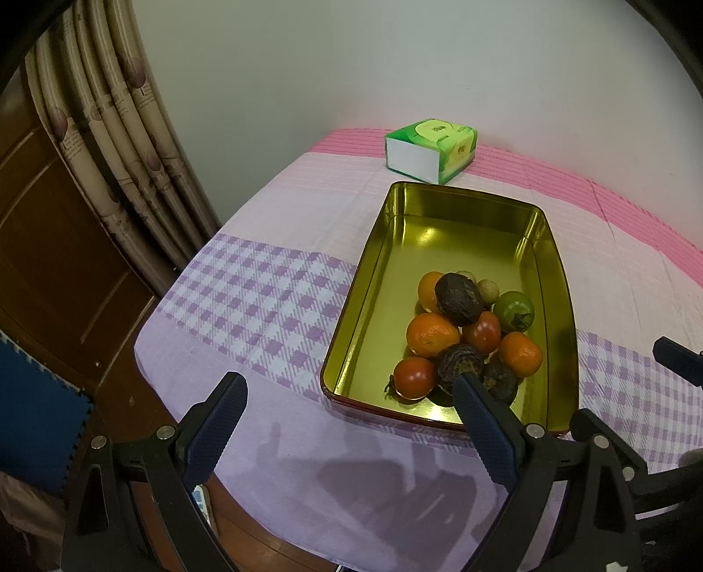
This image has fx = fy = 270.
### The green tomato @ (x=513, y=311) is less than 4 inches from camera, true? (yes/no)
No

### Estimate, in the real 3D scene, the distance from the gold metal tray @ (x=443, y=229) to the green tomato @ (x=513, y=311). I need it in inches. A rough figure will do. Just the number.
5

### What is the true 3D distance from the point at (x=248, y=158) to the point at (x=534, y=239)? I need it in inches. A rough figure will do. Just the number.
31

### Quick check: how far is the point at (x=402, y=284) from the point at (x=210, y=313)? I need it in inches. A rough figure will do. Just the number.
8

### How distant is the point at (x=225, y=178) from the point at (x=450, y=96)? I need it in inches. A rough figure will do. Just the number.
31

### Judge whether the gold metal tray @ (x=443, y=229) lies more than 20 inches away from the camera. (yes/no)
No

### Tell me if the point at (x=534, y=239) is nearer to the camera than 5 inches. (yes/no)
No

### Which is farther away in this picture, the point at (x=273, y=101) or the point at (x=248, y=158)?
point at (x=248, y=158)

